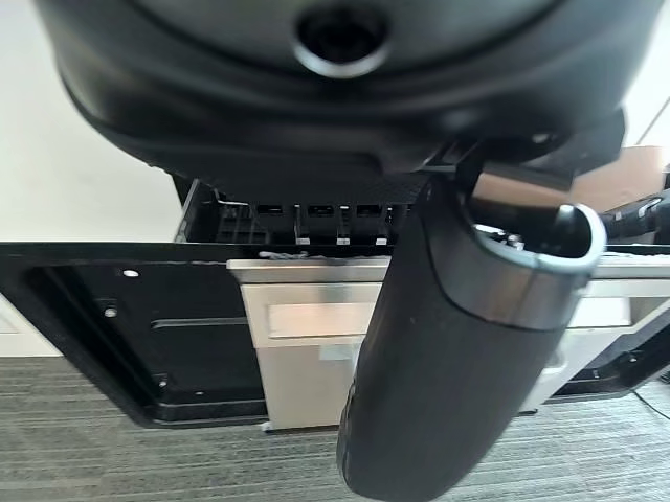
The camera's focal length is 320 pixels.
Input: How much depth separates point (383,435) from point (568,451)? Round it. Use a full sentence.
Output: Compared with point (383,435), point (568,451) is farther from the lens by 65 cm.
Input: Kindly provide the distance between point (568,451) and point (385,325). Round it. Use a full sentence.
Output: A string stretched from point (568,451) to point (385,325) would measure 93 cm.
Input: How much distance lies between point (338,118) and point (383,435), point to point? Round it. Use a full sentence.
Output: Between point (338,118) and point (383,435), the distance is 7 cm.
Input: Nearer to camera: point (449,419), or point (641,80)? Use a full sentence.
Output: Between point (449,419) and point (641,80), the one more in the foreground is point (449,419).
Input: Which one's nearer, point (385,325) or point (58,93)? Use a full sentence.
Output: In this photo, of point (385,325) and point (58,93), the one closer to the camera is point (385,325).
